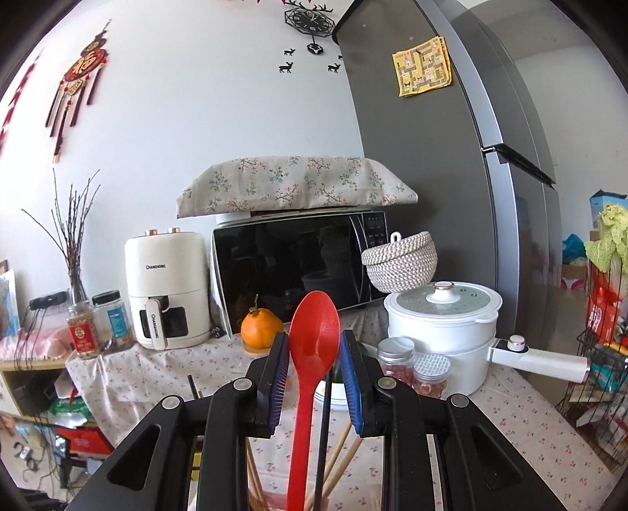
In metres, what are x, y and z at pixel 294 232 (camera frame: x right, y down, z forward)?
(-0.049, -0.101, 0.542)

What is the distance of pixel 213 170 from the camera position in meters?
0.437

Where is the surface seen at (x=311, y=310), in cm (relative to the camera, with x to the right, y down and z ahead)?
(-0.2, 1.8, 12.6)

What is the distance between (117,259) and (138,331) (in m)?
0.341

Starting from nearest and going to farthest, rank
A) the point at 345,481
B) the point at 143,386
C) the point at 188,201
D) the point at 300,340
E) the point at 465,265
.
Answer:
the point at 300,340 → the point at 345,481 → the point at 188,201 → the point at 143,386 → the point at 465,265

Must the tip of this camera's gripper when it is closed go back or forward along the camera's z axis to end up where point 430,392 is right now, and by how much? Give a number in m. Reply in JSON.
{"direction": "forward", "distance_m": 0.169}

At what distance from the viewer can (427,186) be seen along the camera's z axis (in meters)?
0.662

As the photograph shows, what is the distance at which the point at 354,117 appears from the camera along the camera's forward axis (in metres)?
0.900

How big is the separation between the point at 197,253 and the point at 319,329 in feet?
1.780

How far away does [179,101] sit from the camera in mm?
644

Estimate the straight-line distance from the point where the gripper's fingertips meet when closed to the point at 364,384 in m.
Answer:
0.054

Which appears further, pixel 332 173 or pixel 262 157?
pixel 332 173

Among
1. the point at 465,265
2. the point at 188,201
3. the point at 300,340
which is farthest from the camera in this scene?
the point at 465,265

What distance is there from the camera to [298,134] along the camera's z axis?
32.84 inches

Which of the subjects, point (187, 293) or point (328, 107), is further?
point (328, 107)

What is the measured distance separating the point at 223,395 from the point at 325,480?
0.524 ft

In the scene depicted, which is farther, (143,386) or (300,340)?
(143,386)

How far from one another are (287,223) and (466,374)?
0.473m

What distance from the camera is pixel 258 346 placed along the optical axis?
413mm

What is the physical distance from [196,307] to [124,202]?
510mm

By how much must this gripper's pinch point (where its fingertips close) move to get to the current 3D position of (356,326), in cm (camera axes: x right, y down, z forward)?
(11.3, 10.4, 54.4)

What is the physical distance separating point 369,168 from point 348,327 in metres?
0.436

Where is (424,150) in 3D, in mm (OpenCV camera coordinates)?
(340, -394, 630)

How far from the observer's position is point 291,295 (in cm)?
56.5

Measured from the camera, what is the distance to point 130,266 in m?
0.472

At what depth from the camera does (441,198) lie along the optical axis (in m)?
0.623

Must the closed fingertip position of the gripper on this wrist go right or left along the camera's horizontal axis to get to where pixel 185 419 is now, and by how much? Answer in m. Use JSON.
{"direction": "left", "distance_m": 0.043}
